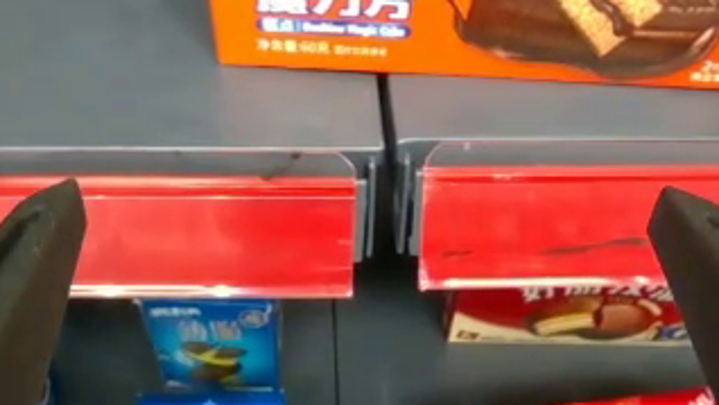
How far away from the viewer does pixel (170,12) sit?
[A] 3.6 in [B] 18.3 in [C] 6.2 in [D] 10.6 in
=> [D]
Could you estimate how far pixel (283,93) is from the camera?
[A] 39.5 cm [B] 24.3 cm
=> [B]
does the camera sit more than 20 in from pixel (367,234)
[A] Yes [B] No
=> [B]
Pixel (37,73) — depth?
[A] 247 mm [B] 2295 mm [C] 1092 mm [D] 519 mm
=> [A]
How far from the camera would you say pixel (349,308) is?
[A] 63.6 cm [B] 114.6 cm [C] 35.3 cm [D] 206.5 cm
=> [A]
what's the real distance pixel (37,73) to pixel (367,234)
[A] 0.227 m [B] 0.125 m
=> [B]
